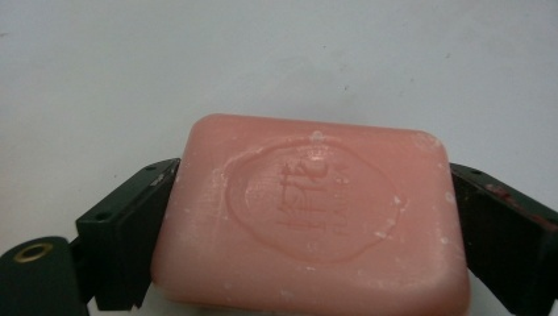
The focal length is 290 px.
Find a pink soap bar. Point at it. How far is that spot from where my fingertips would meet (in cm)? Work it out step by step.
Where the fingertips would meet: at (303, 177), depth ≈ 11.4 cm
Pink soap bar: at (311, 227), depth ≈ 6.6 cm
Forward = object depth - fingertip depth = 6.6 - 11.4 = -4.8 cm
Right of the fingertips ≈ -0.2 cm
Down from the fingertips ≈ 0.8 cm
Straight-line distance = √(forward² + right² + down²) = √((-4.8)² + (-0.2)² + 0.8²) = 4.9 cm
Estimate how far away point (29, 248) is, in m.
0.06
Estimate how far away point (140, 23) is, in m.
0.14
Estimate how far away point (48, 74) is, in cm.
12.8
